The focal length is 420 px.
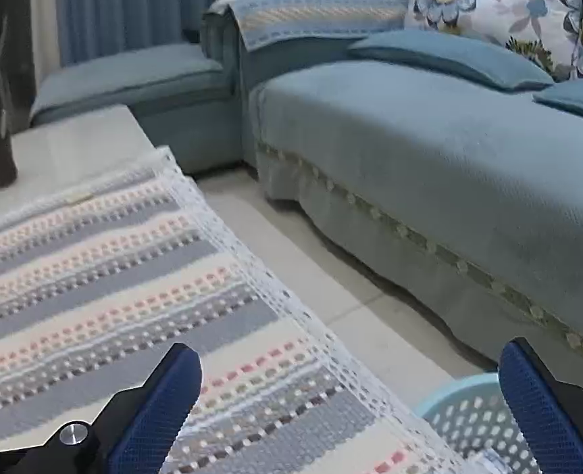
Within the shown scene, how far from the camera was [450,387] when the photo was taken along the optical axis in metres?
0.44

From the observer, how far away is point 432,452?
234 millimetres

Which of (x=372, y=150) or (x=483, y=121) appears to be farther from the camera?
(x=372, y=150)

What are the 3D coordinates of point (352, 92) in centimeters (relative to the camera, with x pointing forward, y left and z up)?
(95.6, -14.2, 34.8)

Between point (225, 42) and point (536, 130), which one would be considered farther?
point (225, 42)

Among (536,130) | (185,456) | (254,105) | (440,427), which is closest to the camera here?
(185,456)

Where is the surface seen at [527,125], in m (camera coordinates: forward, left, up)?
(0.692, -0.452, 0.220)

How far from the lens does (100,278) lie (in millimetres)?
414

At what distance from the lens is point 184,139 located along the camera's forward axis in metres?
1.43

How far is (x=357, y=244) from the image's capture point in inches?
39.67

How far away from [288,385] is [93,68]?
72.62 inches

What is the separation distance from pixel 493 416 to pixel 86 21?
2.46 metres

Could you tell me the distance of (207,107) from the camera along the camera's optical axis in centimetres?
140.6

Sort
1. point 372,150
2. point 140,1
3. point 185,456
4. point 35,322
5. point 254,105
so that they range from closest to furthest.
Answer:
1. point 185,456
2. point 35,322
3. point 372,150
4. point 254,105
5. point 140,1

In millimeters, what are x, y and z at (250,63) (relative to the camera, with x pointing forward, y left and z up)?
(1236, 143, 543)

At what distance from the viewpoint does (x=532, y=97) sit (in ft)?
2.81

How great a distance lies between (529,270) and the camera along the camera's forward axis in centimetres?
59.3

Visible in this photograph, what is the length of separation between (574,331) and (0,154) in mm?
1074

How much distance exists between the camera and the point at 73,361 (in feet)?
1.03

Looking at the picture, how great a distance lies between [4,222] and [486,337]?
86.7cm

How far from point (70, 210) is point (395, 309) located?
0.71 metres

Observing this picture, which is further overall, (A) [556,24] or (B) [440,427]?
(A) [556,24]

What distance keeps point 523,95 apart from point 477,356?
2.084ft
